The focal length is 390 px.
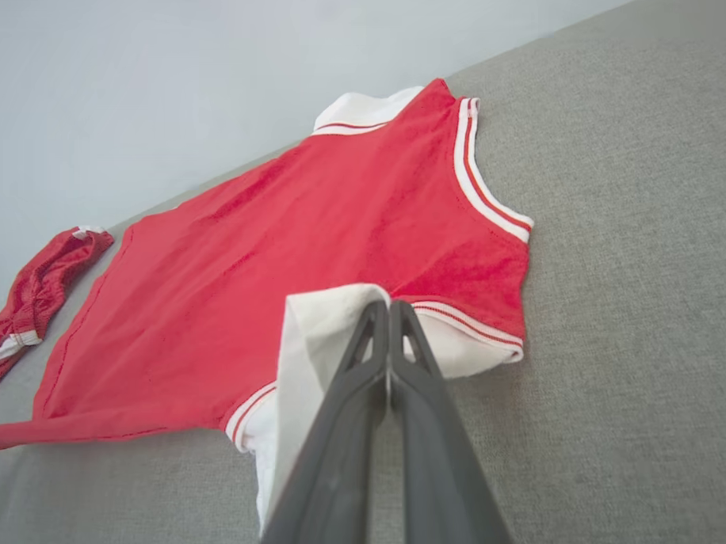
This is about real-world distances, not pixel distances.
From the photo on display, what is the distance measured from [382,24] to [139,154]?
0.45 m

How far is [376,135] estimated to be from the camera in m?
0.35

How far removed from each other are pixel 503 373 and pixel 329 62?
516 mm

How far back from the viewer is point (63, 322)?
1.429 ft

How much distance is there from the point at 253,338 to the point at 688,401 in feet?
0.75

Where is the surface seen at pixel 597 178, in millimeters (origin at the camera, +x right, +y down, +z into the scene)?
(128, -52, 207)

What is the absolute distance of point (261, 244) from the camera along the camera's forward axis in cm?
31.8

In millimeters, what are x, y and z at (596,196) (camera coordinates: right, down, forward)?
(123, -40, 200)

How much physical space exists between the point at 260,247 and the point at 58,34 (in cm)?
52.9

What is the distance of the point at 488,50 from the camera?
1.650ft

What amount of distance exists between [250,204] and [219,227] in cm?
3.6

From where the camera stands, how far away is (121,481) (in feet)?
0.78

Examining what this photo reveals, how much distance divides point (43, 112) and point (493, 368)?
80.5cm

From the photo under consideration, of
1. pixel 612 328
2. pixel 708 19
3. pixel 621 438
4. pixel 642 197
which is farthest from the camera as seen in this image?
pixel 708 19

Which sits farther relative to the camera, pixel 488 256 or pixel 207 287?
pixel 207 287

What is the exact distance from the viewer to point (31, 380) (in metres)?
0.39

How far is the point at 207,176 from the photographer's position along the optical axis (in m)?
0.71

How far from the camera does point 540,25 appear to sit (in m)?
0.47

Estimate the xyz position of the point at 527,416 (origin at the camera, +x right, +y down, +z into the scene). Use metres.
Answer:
(0.067, 0.059, 0.150)

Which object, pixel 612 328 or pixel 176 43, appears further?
pixel 176 43

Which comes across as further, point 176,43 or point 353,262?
point 176,43

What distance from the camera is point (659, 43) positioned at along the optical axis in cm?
26.3

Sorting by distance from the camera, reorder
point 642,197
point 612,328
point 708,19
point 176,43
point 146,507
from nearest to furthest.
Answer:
point 612,328, point 642,197, point 146,507, point 708,19, point 176,43
